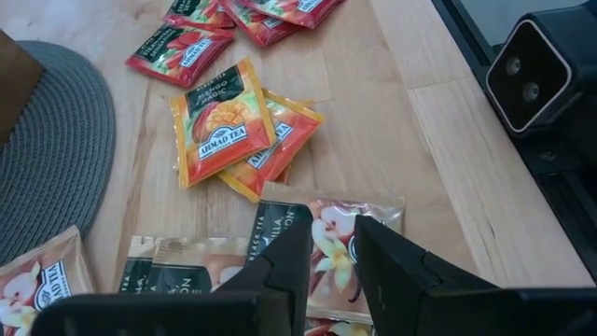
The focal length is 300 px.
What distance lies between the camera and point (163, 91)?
231 millimetres

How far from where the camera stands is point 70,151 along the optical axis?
0.707 ft

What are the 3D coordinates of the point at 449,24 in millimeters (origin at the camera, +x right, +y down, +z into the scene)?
(106, -106, 215)

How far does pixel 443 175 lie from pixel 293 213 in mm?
82

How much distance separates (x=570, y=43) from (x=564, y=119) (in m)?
0.033

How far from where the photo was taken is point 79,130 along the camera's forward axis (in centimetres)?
22.4

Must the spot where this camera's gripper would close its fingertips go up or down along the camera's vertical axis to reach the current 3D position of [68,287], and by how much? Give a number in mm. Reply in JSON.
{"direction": "down", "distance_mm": 44}

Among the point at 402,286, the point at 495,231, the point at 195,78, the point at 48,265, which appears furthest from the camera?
the point at 195,78

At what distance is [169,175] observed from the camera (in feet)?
0.628

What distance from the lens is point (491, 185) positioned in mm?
154

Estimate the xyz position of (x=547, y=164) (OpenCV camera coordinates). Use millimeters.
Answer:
(125, -3, 153)

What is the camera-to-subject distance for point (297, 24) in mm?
237

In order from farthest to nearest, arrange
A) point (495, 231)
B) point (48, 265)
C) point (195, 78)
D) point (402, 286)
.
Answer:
point (195, 78) > point (48, 265) > point (495, 231) > point (402, 286)

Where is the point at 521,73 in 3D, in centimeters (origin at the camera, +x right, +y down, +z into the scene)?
(10.7, -4.8, 14.6)

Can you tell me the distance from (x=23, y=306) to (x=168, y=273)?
7.8cm

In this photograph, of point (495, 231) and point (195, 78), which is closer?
point (495, 231)

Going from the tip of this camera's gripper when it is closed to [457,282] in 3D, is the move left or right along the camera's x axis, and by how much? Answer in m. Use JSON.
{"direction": "right", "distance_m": 0.021}

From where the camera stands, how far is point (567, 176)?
0.148 meters

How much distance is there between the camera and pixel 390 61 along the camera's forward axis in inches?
8.17

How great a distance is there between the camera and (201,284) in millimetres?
153

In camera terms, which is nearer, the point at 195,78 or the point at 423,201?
the point at 423,201

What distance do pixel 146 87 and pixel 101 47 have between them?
87 mm

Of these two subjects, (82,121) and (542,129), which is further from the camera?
(82,121)

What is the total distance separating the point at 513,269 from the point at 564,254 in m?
0.024

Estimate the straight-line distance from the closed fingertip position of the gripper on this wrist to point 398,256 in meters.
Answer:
0.039

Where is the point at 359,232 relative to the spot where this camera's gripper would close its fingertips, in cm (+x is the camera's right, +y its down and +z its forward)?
(0.8, 0.0, -1.3)

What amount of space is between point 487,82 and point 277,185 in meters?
0.134
